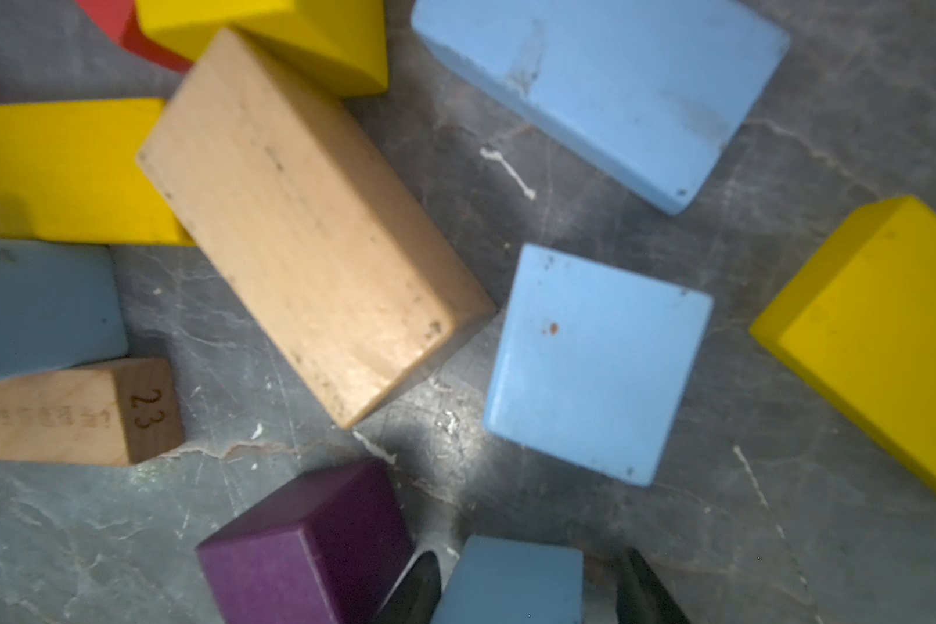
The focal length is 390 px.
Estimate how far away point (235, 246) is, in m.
0.068
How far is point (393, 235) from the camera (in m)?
0.065
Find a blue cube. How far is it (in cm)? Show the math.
Position in the image: (603, 332)
Endpoints: (565, 459), (619, 269)
Size in pixels = √((619 - 565)² + (459 - 269)²) = 198 px
Actual size ≈ 3.0 cm
Distance from the camera = focal length · actual size / size in pixels = 390 · 3.0 / 198 = 5.9 cm
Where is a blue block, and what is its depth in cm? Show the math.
Position in the image: (506, 622)
Endpoints: (434, 616), (580, 619)
Size in pixels = √((580 - 434)² + (619 - 616)²) = 146 px
Actual size ≈ 2.9 cm
Distance from the camera = focal length · actual size / size in pixels = 390 · 2.9 / 146 = 7.7 cm
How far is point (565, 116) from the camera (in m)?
0.069
